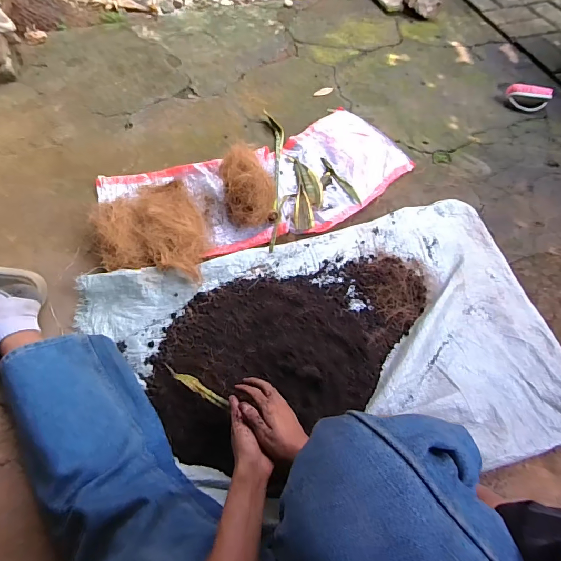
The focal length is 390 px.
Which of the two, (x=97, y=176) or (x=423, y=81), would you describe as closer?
(x=97, y=176)

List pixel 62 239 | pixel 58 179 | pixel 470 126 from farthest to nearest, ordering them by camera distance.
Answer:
pixel 470 126, pixel 58 179, pixel 62 239

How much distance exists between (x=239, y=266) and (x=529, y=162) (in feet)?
2.86

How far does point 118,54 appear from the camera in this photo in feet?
4.36

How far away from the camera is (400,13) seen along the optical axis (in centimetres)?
156.2

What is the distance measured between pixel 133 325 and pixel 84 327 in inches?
3.71

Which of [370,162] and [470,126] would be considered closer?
[370,162]

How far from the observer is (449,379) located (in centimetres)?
73.5

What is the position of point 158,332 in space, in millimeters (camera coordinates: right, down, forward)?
(-243, 105, 778)

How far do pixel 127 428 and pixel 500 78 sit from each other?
5.235ft

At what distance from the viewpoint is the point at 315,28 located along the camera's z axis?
58.43 inches

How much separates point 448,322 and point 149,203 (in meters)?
0.69

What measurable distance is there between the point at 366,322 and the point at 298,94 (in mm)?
815

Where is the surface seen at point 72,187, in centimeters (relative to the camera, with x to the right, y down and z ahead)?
(-52.3, -23.4, 97.9)

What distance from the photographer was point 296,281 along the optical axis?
84.5cm

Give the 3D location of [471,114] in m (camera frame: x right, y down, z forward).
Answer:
(0.599, -0.518, 1.220)

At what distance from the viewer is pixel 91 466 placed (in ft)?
1.85

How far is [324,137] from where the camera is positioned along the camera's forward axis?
43.32 inches

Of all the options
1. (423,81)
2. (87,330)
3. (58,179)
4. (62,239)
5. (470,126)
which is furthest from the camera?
(423,81)

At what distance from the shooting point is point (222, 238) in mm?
909

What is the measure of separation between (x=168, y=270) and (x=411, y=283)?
518 mm

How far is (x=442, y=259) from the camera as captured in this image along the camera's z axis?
884 millimetres
